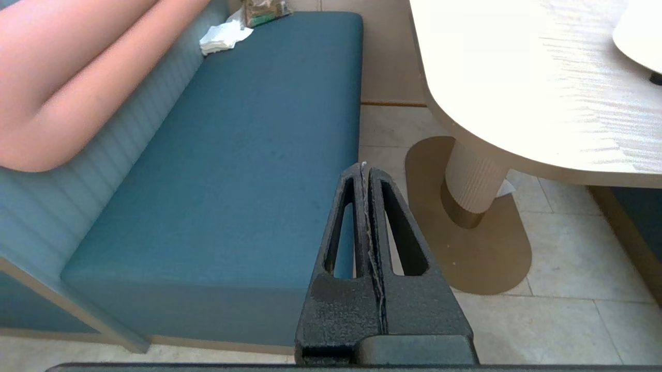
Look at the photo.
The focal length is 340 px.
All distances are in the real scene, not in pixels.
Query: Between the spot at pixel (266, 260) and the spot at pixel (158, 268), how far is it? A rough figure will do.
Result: 0.19 m
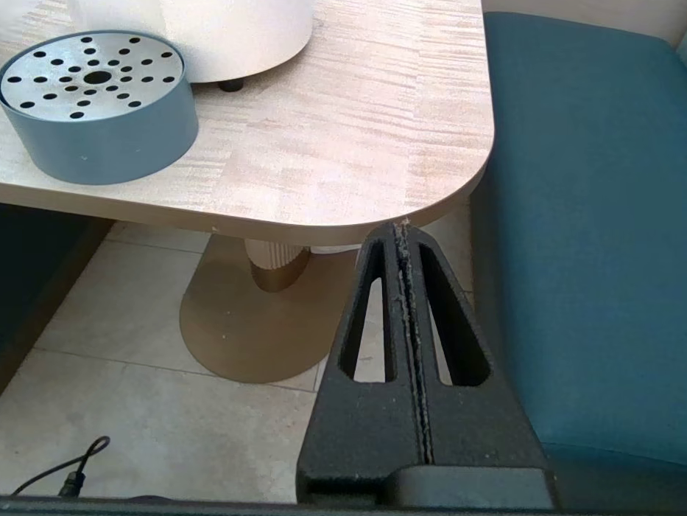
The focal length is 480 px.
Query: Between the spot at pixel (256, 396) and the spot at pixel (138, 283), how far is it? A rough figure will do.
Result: 0.42 m
